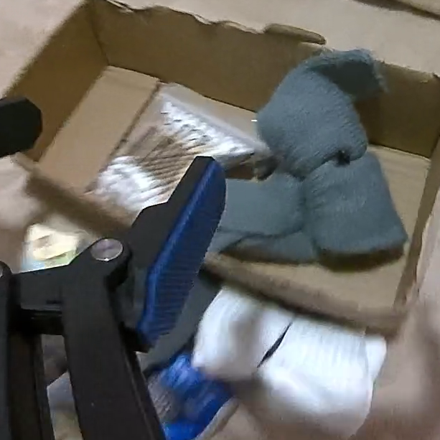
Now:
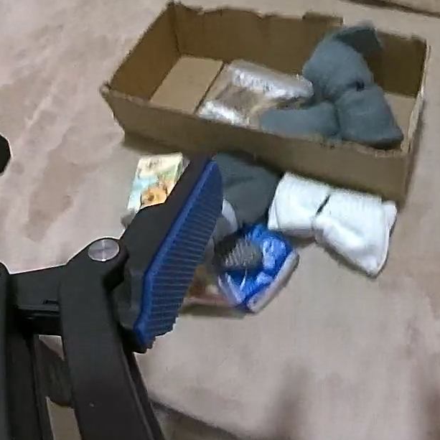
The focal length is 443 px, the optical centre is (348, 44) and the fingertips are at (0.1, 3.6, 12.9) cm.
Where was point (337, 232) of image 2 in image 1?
[292, 392]
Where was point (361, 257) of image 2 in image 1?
[328, 421]
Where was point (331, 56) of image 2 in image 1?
[301, 103]
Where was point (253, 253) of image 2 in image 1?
[169, 402]
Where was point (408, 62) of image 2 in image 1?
[423, 111]
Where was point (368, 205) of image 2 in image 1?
[344, 351]
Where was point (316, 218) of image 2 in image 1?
[262, 368]
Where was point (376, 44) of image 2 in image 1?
[374, 84]
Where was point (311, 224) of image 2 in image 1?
[254, 375]
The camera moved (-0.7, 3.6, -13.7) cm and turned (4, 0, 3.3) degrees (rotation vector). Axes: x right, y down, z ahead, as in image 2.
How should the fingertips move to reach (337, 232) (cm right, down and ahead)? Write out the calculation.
In image 1: (292, 392)
Lens distortion: too large to triangulate
Estimated depth ≈ 27.1 cm
Right of the camera ≈ -0.7 cm
Down from the camera ≈ 12.3 cm
Offset = (right, down, depth) - fingertips = (-0.7, 12.3, 27.1) - (0.1, 3.6, 12.9) = (-0.8, 8.7, 14.2) cm
Between the fingers? no
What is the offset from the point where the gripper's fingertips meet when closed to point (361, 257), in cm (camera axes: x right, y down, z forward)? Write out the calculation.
In image 1: (328, 421)
Lens distortion: too large to triangulate
Estimated depth ≈ 26.6 cm
Right of the camera ≈ 0.9 cm
Down from the camera ≈ 13.9 cm
Offset = (right, down, depth) - fingertips = (0.9, 13.9, 26.6) - (0.1, 3.6, 12.9) = (0.8, 10.3, 13.7) cm
Between the fingers? no
